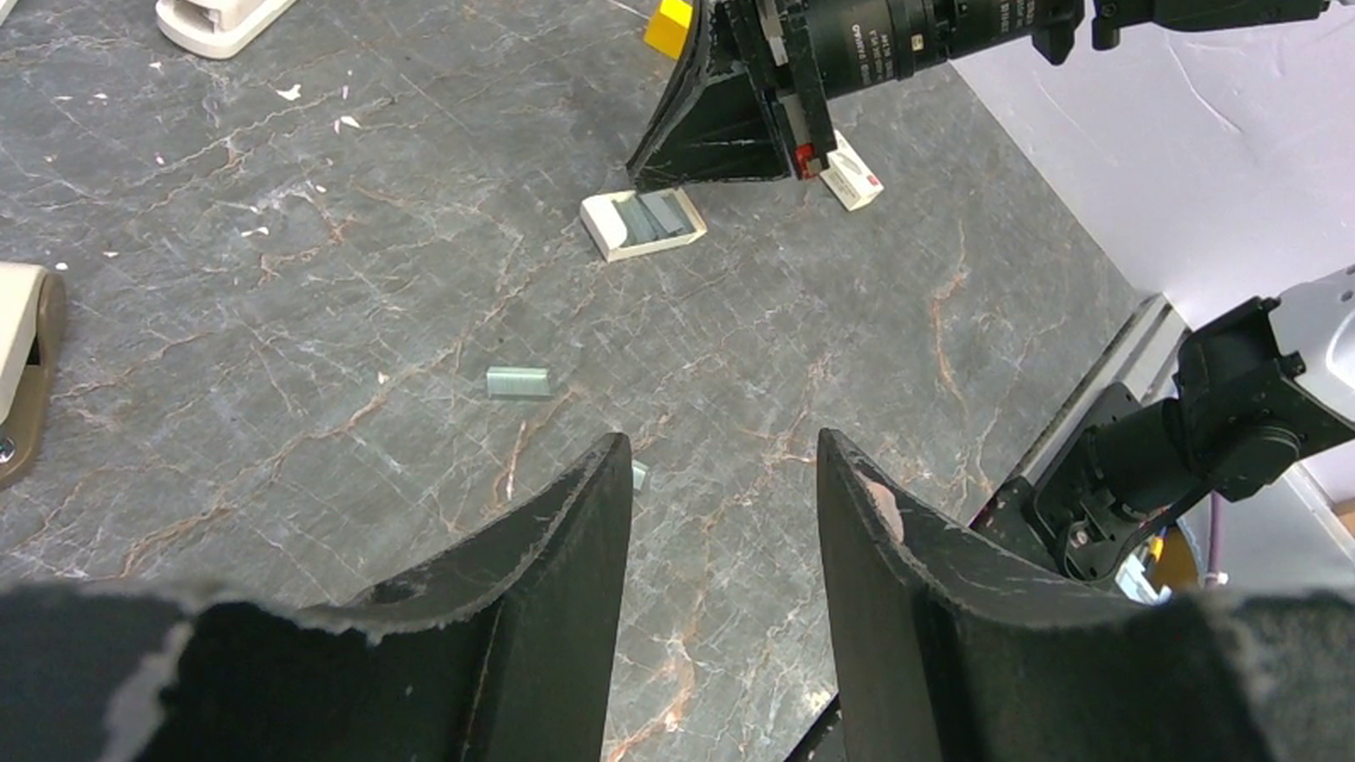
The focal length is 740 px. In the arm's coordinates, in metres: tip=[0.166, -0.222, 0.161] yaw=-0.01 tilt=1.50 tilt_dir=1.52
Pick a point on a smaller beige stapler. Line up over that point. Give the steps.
Smaller beige stapler: at (33, 287)
Where the gripper would land: (508, 625)
Offset right in the image ≈ -0.157 m
Offset up in the image ≈ 0.064 m
Image right, in the arm's axes = (cos(yaw), sin(yaw)) = (cos(-0.01), sin(-0.01)) = (1.000, -0.010)
Image up, in the arm's axes = (-sin(yaw), cos(yaw)) = (0.010, 1.000)
Move = offset right · image right + offset up · image up = -0.157 · (1.000, -0.010) + 0.064 · (0.010, 1.000) = (-0.156, 0.066) m
New position = tip + move = (0.166, -0.222) + (-0.156, 0.066) = (0.010, -0.156) m
Distance to move = √((-0.156)² + 0.066²) = 0.169 m
Lined up already (within 0.02 m)? 0.169 ≥ 0.02, so no
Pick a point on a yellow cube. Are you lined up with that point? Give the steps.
Yellow cube: at (668, 31)
Where the gripper would land: (508, 625)
Offset right in the image ≈ 0.035 m
Offset up in the image ≈ 0.362 m
Image right, in the arm's axes = (cos(yaw), sin(yaw)) = (cos(-0.01), sin(-0.01)) = (1.000, -0.010)
Image up, in the arm's axes = (-sin(yaw), cos(yaw)) = (0.010, 1.000)
Move = offset right · image right + offset up · image up = 0.035 · (1.000, -0.010) + 0.362 · (0.010, 1.000) = (0.039, 0.362) m
New position = tip + move = (0.166, -0.222) + (0.039, 0.362) = (0.205, 0.140) m
Distance to move = √(0.039² + 0.362²) = 0.364 m
Lined up (within 0.02 m)? 0.364 ≥ 0.02, so no
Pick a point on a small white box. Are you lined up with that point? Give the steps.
Small white box: at (853, 180)
Where the gripper would land: (508, 625)
Offset right in the image ≈ 0.178 m
Offset up in the image ≈ 0.307 m
Image right, in the arm's axes = (cos(yaw), sin(yaw)) = (cos(-0.01), sin(-0.01)) = (1.000, -0.010)
Image up, in the arm's axes = (-sin(yaw), cos(yaw)) = (0.010, 1.000)
Move = offset right · image right + offset up · image up = 0.178 · (1.000, -0.010) + 0.307 · (0.010, 1.000) = (0.181, 0.305) m
New position = tip + move = (0.166, -0.222) + (0.181, 0.305) = (0.347, 0.083) m
Distance to move = √(0.181² + 0.305²) = 0.355 m
Lined up (within 0.02 m)? 0.355 ≥ 0.02, so no
